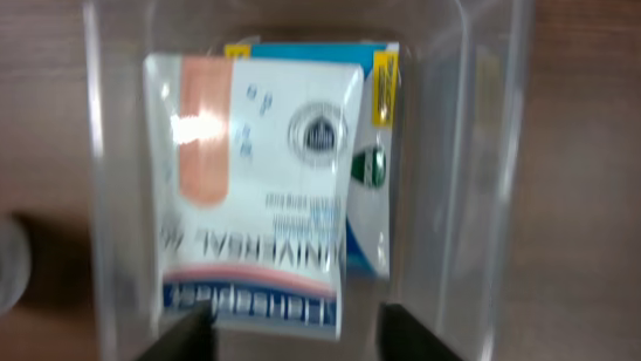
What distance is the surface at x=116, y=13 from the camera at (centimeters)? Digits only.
20.6

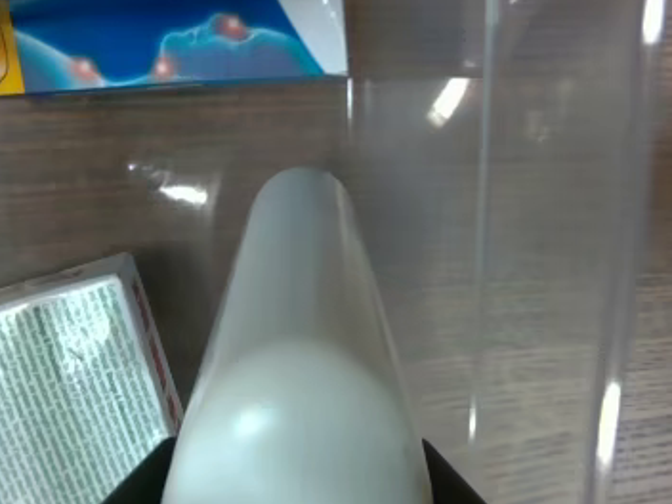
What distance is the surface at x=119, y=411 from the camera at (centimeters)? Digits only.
14.2

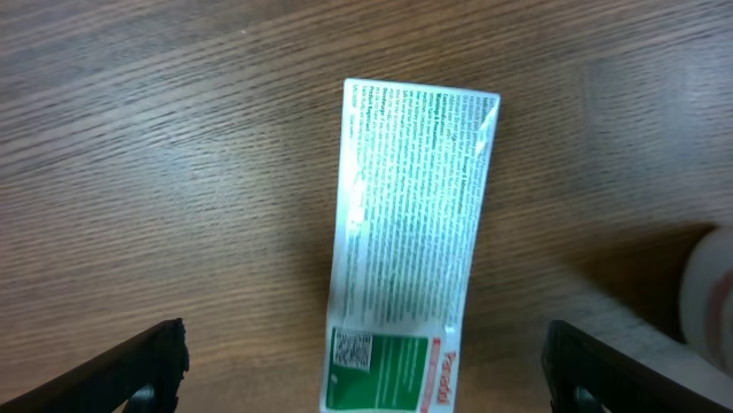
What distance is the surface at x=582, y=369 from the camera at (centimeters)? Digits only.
7.9

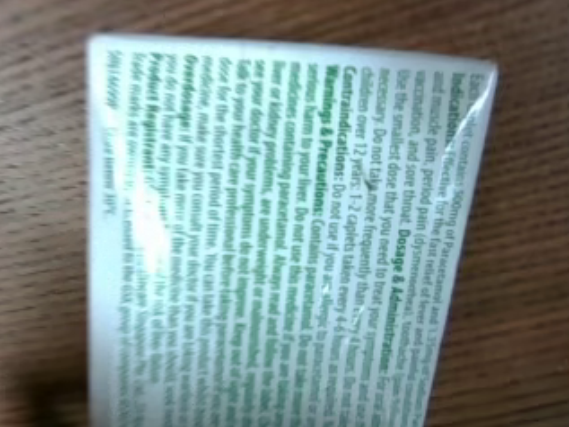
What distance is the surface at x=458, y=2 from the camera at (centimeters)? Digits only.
10.2

